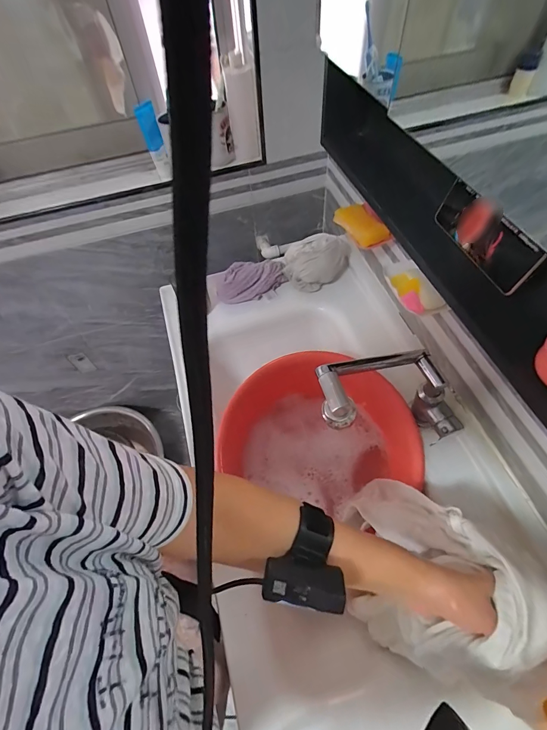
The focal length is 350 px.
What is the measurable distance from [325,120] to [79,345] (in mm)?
1067

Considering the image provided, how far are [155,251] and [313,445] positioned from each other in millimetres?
793

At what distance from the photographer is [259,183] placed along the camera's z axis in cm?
104.7

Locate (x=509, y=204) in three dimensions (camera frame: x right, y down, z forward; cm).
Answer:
(95.8, -65.3, 141.5)

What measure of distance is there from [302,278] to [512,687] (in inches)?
30.06

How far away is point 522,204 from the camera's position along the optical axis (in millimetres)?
1447

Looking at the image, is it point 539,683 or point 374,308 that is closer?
point 539,683

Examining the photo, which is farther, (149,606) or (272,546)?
(272,546)

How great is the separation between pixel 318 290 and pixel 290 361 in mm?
285

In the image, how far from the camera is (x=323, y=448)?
704 mm

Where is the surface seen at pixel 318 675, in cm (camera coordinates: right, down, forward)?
(6.3, 43.4, 48.7)

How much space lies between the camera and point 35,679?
0.169 meters

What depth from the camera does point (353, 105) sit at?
0.659m

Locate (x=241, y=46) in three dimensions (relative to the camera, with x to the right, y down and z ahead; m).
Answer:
(-0.078, -0.760, 0.832)

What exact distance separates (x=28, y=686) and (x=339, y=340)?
2.481ft

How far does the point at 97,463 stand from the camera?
23.9 centimetres

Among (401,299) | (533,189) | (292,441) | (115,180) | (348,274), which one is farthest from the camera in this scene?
(533,189)

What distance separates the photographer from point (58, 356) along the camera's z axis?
1274 millimetres

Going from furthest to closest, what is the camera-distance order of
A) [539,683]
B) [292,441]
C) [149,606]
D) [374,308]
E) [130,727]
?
[374,308]
[292,441]
[539,683]
[149,606]
[130,727]

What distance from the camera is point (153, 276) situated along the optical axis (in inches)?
45.59

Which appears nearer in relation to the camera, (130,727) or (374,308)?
(130,727)

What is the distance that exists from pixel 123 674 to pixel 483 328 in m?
0.619

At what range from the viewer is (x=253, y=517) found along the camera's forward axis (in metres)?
0.339
